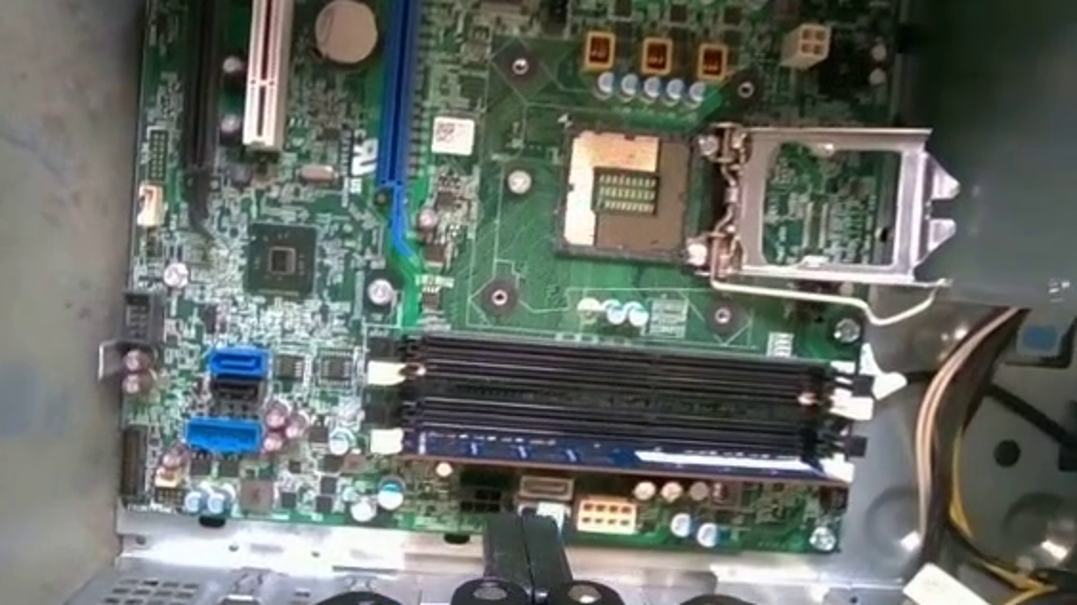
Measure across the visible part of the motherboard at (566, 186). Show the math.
Physical size ≈ 24.3 cm
Edges: (137, 167), (898, 202)
Apparent size = √((898 - 137)² + (202 - 167)²) = 762 px
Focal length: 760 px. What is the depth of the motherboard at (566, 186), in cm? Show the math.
Distance = focal length × physical size / apparent size = 760 × 24.3 / 762 = 24.2 cm
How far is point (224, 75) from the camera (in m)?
0.235
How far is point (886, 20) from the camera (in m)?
0.248
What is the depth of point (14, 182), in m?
0.182
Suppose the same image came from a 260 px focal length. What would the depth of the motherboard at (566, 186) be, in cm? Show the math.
Distance = focal length × physical size / apparent size = 260 × 24.3 / 762 = 8.3 cm
